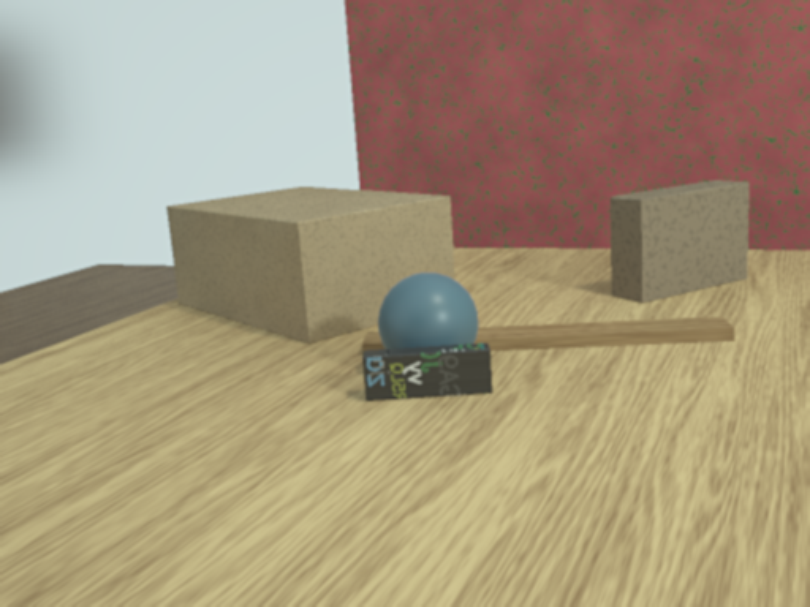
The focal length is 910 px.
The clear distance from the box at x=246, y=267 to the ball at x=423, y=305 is 0.078 meters.
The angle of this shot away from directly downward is 77°.
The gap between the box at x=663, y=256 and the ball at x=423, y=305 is 0.165 meters.
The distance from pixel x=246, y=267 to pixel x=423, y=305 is 0.196 meters.
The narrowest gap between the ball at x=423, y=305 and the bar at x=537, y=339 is 0.011 meters.
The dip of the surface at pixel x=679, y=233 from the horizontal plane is 90°.
